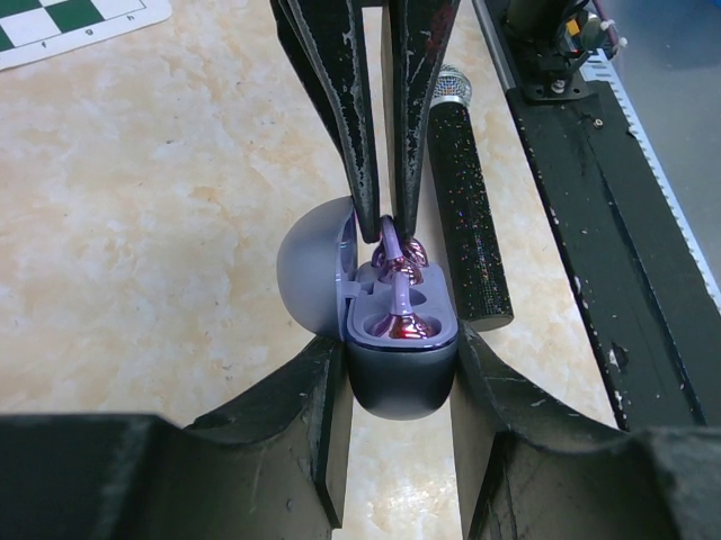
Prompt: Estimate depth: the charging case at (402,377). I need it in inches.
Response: 4.3

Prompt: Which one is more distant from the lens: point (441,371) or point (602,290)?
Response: point (602,290)

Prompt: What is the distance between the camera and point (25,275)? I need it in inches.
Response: 13.5

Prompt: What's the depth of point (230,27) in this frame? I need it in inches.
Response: 18.2

